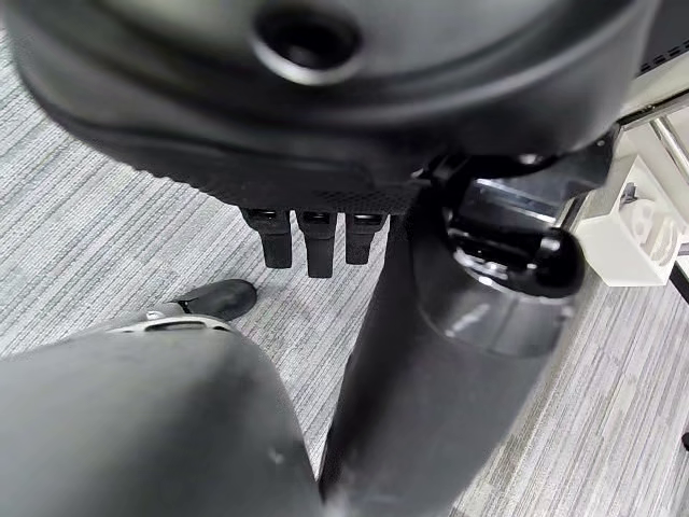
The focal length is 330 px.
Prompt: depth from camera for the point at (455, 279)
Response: roughly 0.061 meters

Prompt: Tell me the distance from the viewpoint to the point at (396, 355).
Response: roughly 0.073 meters

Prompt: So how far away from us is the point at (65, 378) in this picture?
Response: roughly 0.138 meters

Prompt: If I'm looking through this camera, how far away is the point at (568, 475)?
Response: roughly 0.912 meters

